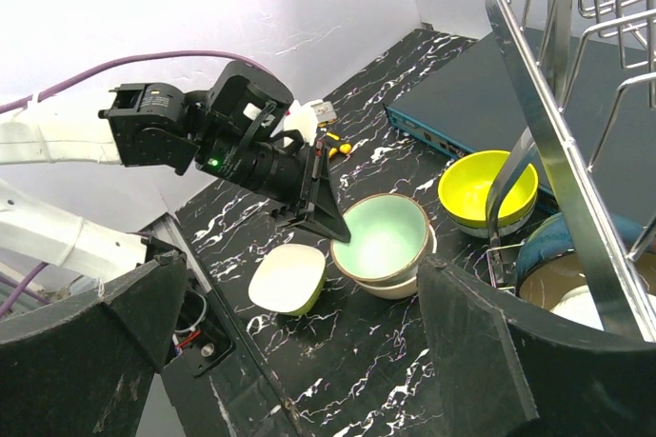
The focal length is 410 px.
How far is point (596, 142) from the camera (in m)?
0.517
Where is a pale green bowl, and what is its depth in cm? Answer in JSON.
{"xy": [386, 218], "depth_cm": 52.6}
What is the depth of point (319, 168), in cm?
48.0
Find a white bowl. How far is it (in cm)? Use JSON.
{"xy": [396, 291], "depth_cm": 48.1}
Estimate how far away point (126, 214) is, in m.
0.802
